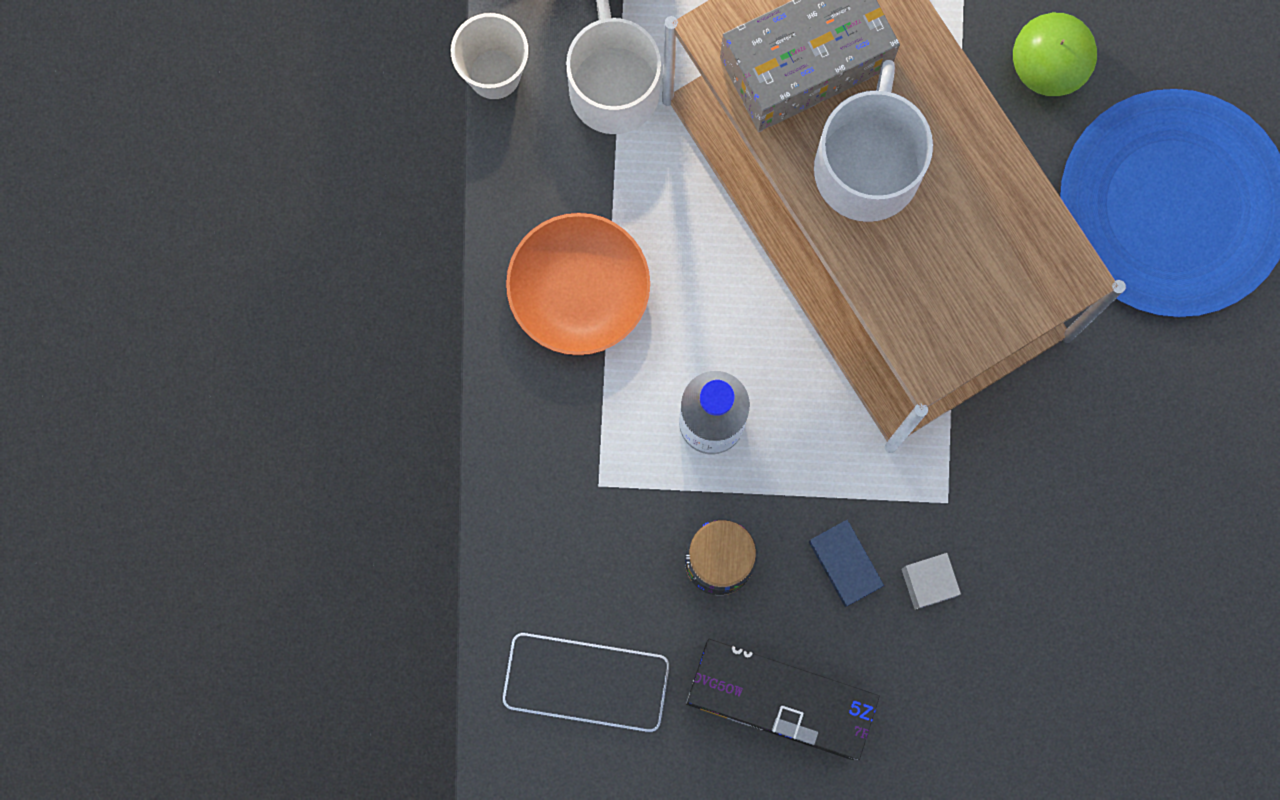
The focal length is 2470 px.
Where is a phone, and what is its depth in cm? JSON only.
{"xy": [586, 682], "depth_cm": 227.4}
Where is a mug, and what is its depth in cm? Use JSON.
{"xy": [613, 74], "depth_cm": 236.0}
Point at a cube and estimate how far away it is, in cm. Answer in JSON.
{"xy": [931, 581], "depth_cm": 225.6}
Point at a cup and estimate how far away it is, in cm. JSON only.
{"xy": [490, 54], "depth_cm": 236.3}
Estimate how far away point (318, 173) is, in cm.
302.8
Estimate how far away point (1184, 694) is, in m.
2.281
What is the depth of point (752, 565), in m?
2.202
